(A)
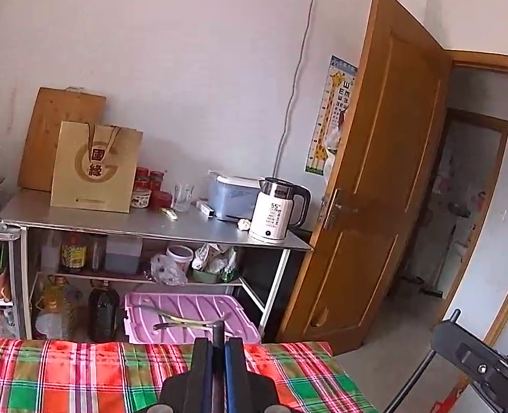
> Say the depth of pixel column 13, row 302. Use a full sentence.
Pixel column 13, row 302 is at a depth of 3 feet.
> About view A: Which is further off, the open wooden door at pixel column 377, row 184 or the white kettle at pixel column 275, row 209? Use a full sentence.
Of the open wooden door at pixel column 377, row 184 and the white kettle at pixel column 275, row 209, the one sitting further away is the open wooden door.
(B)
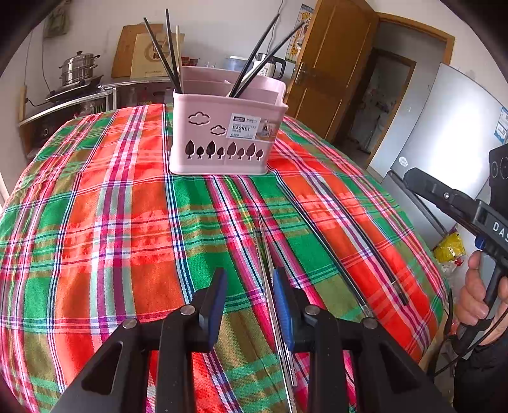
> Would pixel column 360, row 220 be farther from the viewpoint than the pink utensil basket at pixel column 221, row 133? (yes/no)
Yes
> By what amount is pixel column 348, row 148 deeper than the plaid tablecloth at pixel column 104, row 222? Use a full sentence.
Along the optical axis, pixel column 348, row 148 is offset behind the plaid tablecloth at pixel column 104, row 222 by 9 feet.
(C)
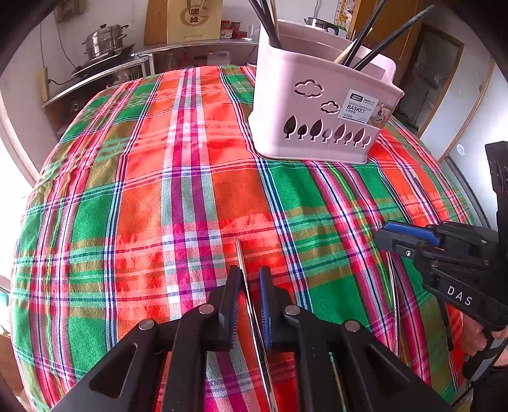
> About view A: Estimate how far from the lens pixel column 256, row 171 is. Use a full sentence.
Pixel column 256, row 171 is at a depth of 6 feet.
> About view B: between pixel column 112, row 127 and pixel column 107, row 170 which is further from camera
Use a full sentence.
When pixel column 112, row 127 and pixel column 107, row 170 are compared by camera distance, the farther is pixel column 112, row 127.
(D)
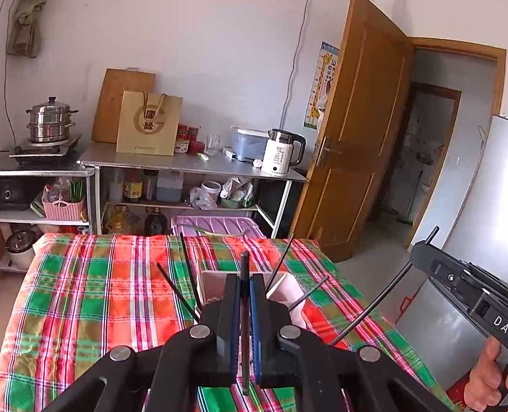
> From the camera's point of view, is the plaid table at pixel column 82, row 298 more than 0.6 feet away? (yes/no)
Yes
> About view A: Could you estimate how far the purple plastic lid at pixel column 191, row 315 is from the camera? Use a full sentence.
The distance from the camera to the purple plastic lid at pixel column 191, row 315 comes out to 4 feet.
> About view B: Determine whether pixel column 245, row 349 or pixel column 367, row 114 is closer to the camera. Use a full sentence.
Depth-wise, of pixel column 245, row 349 and pixel column 367, row 114, the nearer is pixel column 245, row 349.
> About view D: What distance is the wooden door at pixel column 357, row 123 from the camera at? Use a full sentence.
The z-distance from the camera to the wooden door at pixel column 357, row 123 is 5 feet.
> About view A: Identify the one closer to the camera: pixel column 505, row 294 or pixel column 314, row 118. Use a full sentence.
When pixel column 505, row 294 and pixel column 314, row 118 are compared by distance to the camera, the closer is pixel column 314, row 118.
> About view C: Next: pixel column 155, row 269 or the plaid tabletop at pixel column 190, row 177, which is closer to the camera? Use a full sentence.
Between pixel column 155, row 269 and the plaid tabletop at pixel column 190, row 177, the lens is nearest to pixel column 155, row 269.
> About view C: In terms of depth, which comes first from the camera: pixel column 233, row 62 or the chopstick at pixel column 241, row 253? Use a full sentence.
Out of pixel column 233, row 62 and the chopstick at pixel column 241, row 253, closest to the camera is the chopstick at pixel column 241, row 253.
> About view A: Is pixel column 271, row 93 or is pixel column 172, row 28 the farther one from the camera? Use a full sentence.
Of the pair pixel column 271, row 93 and pixel column 172, row 28, the one farther out is pixel column 271, row 93.
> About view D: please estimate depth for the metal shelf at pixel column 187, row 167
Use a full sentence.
The depth of the metal shelf at pixel column 187, row 167 is 4 feet.
